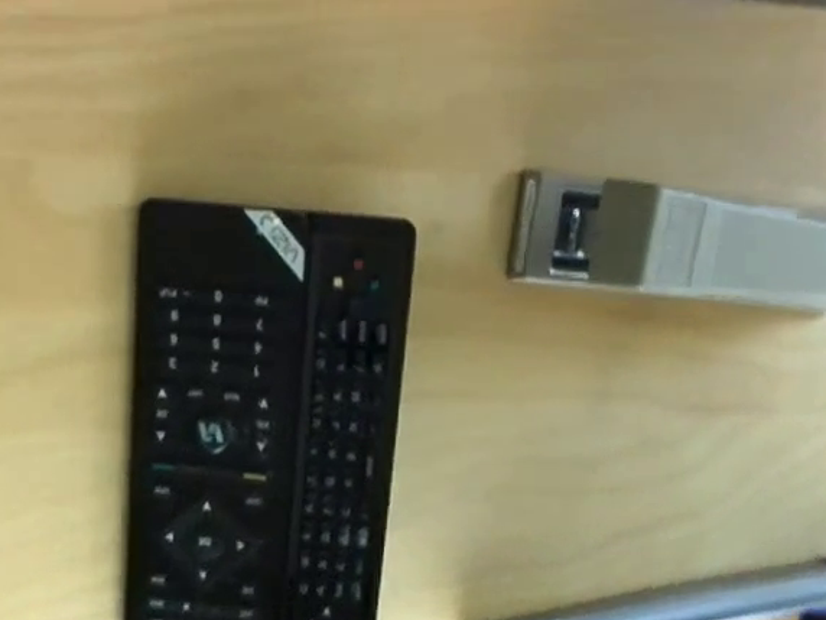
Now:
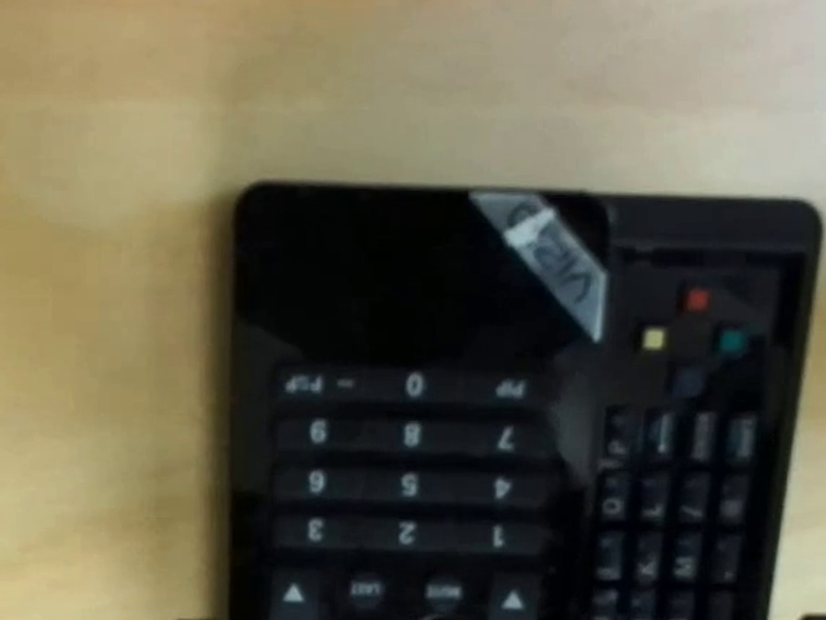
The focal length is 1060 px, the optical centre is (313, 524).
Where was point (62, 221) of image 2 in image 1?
[63, 212]
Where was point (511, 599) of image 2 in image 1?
[263, 402]
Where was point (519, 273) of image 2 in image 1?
[266, 247]
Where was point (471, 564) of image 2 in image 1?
[243, 384]
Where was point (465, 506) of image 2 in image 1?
[241, 357]
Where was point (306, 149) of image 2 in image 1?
[180, 183]
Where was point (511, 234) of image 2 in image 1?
[261, 229]
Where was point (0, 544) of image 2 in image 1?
[29, 358]
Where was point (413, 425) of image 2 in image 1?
[217, 315]
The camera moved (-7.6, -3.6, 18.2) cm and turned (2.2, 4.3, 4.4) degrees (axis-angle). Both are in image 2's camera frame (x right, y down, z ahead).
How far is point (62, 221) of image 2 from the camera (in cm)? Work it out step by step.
Match in image 1: (63, 212)
Lens distortion: small
Without the rotation = (63, 212) rotated by (-2.2, -4.3, -4.4) degrees = (-42, 273)
Parallax in x = -42 - 62 = -104 px
Pixels from centre = -42 - 313 = -355 px
Depth = (focal length · move right - pixels from centre · move ahead) / parallax = (1060 · (-7.6) - (-355) · 18.2) / (-104) = (-8056 - (-6461)) / (-104) = -1595 / (-104) = 15.3 cm
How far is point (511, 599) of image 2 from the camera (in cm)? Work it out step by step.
Match in image 1: (263, 402)
Lens distortion: small
Without the rotation = (263, 402) rotated by (-2.2, -4.3, -4.4) degrees = (176, 450)
Parallax in x = 176 - 511 = -335 px
Pixels from centre = 176 - 313 = -137 px
Depth = (focal length · move right - pixels from centre · move ahead) / parallax = (1060 · (-7.6) - (-137) · 18.2) / (-335) = (-8056 - (-2493.4)) / (-335) = -5562.6 / (-335) = 16.6 cm
